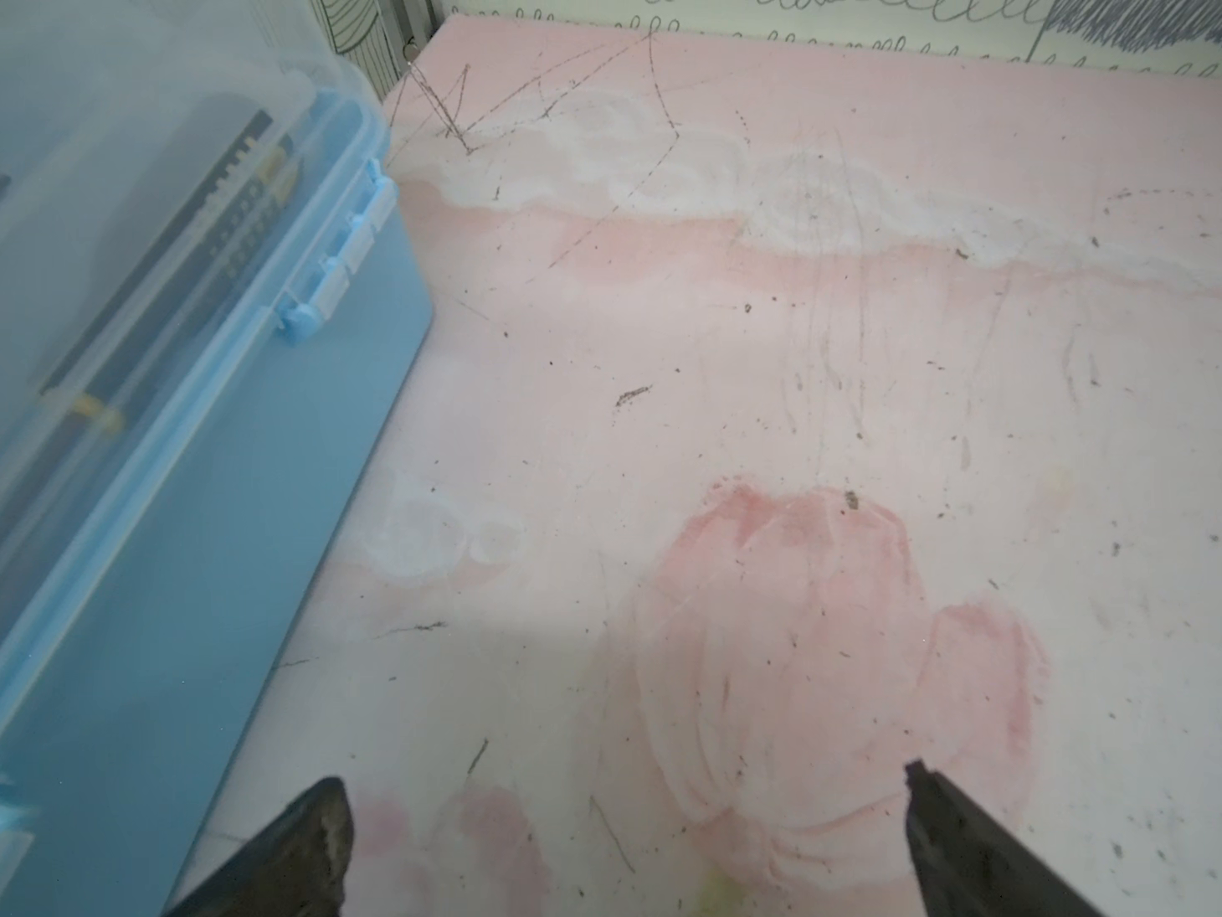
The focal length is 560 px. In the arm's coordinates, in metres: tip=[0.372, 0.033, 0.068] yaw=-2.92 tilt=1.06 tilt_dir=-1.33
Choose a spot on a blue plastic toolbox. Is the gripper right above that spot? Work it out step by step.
Blue plastic toolbox: at (136, 301)
Spot straight below the gripper: (636, 834)
Gap right in the picture ≈ -0.105 m
Gap up in the picture ≈ 0.088 m
Picture right, in the arm's axes = (cos(yaw), sin(yaw)) = (cos(-2.92), sin(-2.92)) = (-0.976, -0.220)
Picture up, in the arm's axes = (-sin(yaw), cos(yaw)) = (0.220, -0.976)
Move = gap right × picture right + gap up × picture up = -0.105 × (-0.976, -0.220) + 0.088 × (0.220, -0.976) = (0.122, -0.063) m
Goal = tip + move = (0.372, 0.033) + (0.122, -0.063) = (0.494, -0.030) m
Length of the move = √(0.122² + (-0.063)²) = 0.137 m
Lined up (within 0.02 m)? 0.137 ≥ 0.02, so no
